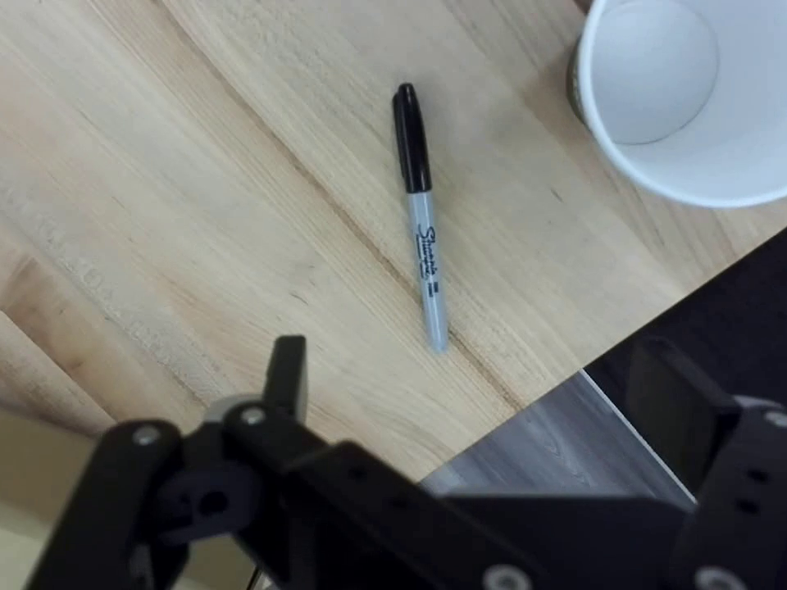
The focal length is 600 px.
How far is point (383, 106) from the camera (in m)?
0.295
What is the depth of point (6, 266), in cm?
35.3
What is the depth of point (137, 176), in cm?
32.4
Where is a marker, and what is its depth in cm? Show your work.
Pixel: (407, 107)
Opposite edges: (401, 83), (443, 349)
Span in the image = √((443 − 401)² + (349 − 83)²) = 269 px
True span ≈ 13.6 cm
Distance from the camera = focal length × true span / span in the image = 600 × 13.6 / 269 = 30.3 cm
